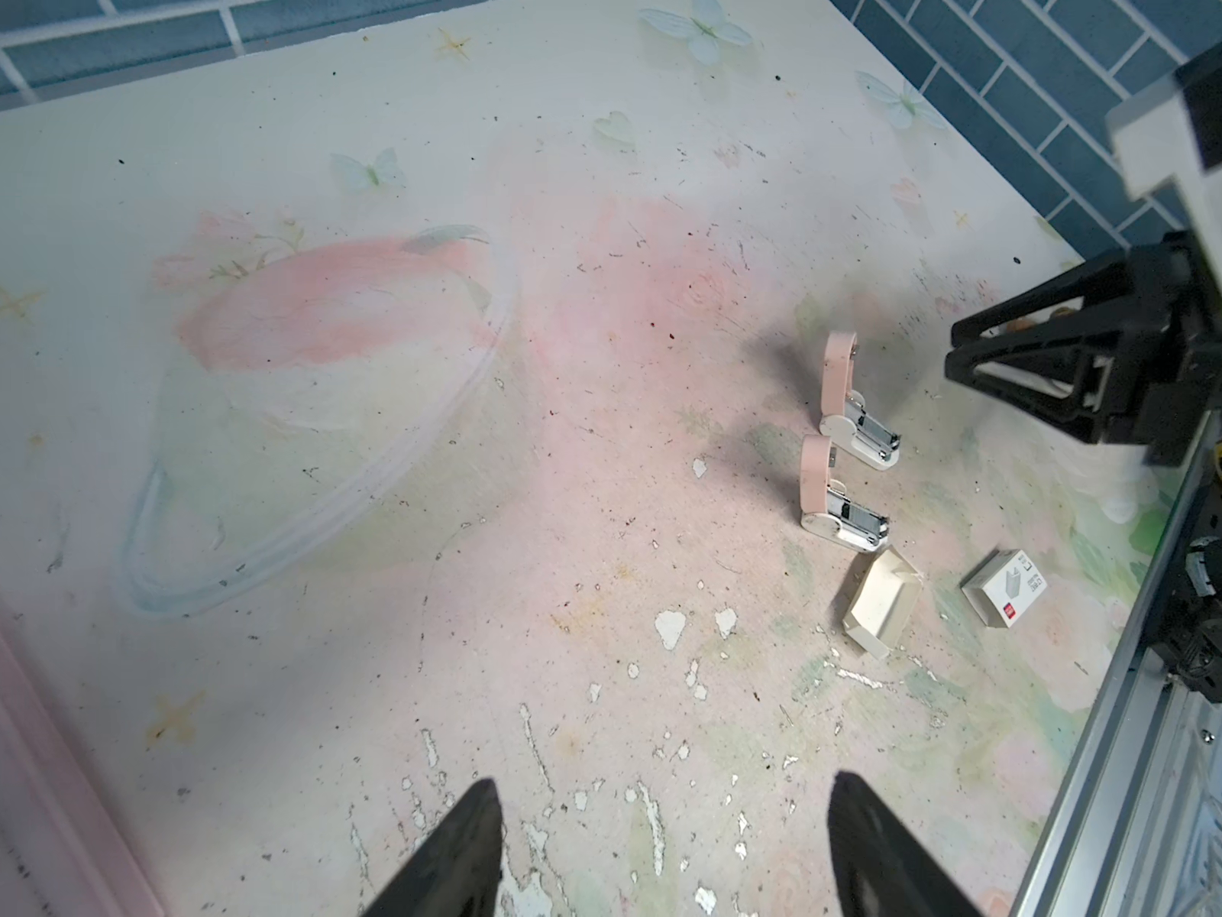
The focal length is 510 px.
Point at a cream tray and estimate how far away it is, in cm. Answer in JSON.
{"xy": [882, 604], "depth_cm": 33.1}
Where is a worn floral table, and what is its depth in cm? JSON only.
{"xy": [584, 380], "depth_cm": 33.7}
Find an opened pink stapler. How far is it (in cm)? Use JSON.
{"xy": [836, 499], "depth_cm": 33.3}
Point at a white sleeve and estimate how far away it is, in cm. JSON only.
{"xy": [1006, 589], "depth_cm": 35.8}
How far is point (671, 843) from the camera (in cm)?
26.2
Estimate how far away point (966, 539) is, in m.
0.38
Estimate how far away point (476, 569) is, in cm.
28.0
